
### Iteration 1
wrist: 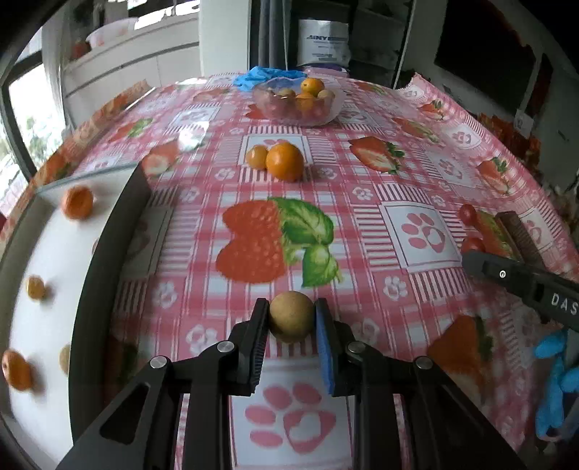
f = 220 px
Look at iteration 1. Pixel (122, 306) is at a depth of 5 inches.
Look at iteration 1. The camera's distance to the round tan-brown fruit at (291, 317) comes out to 4 inches.

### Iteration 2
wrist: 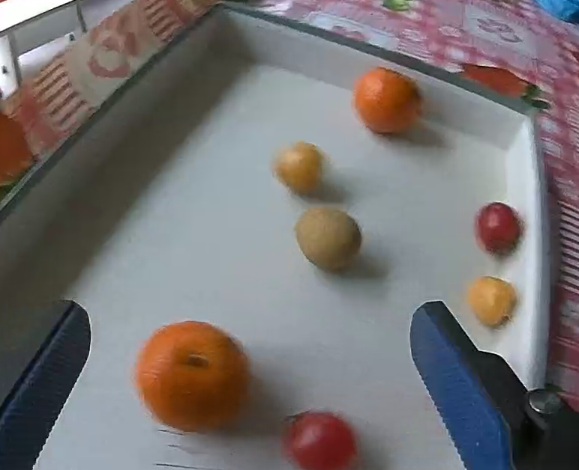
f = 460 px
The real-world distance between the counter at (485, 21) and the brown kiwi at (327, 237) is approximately 13 inches.
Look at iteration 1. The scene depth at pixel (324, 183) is 8 inches.
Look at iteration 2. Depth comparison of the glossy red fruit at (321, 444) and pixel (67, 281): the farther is pixel (67, 281).
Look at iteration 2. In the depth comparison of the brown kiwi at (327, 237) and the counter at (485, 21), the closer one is the brown kiwi.
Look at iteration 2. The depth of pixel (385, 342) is 7 inches.
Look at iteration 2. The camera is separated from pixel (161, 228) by 8 inches.
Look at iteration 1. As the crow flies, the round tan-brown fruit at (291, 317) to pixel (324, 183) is 5 inches.
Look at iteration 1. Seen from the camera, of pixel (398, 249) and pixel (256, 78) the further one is pixel (256, 78).
